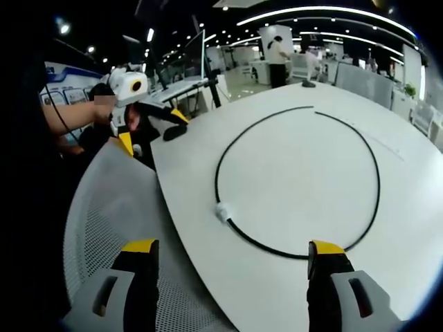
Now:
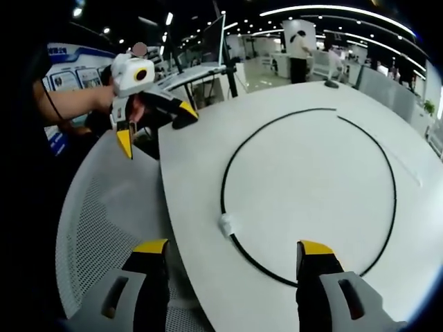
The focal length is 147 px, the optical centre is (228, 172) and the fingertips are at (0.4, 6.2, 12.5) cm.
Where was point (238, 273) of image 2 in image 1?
[238, 252]
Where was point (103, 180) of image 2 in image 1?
[105, 193]
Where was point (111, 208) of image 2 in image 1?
[114, 220]
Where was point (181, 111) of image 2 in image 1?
[173, 117]
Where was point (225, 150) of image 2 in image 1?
[214, 152]
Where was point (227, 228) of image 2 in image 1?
[224, 214]
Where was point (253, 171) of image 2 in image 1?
[242, 165]
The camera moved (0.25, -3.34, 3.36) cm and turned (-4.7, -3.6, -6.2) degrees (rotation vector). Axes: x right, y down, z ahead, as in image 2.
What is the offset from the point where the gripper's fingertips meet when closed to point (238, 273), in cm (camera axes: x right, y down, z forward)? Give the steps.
Same point in image 1: (238, 252)
Lens distortion: too large to triangulate
Depth by eye ≈ 16.1 cm
Right of the camera ≈ 1.4 cm
Down from the camera ≈ 13.5 cm
Offset = (right, down, depth) − fingertips = (1.4, 13.5, 16.1) − (0.4, 6.2, 12.5) = (1.0, 7.3, 3.6) cm
Would the fingertips close on that exact spot? no
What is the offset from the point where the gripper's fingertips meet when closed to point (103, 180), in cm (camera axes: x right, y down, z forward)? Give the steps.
Same point in image 1: (105, 193)
Lens distortion: too large to triangulate
Depth by eye ≈ 19.3 cm
Right of the camera ≈ -22.5 cm
Down from the camera ≈ 1.5 cm
Offset = (right, down, depth) − fingertips = (-22.5, 1.5, 19.3) − (0.4, 6.2, 12.5) = (-22.9, -4.7, 6.8) cm
Would the fingertips close on that exact spot? no
